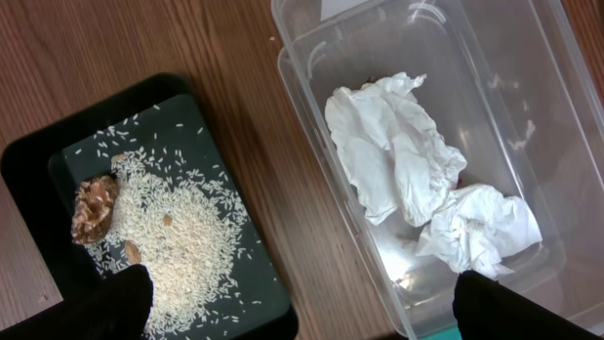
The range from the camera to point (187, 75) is 0.320 metres.
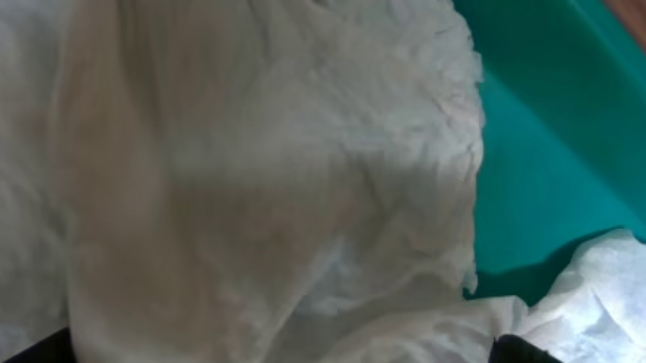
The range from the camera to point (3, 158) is 0.077 metres.
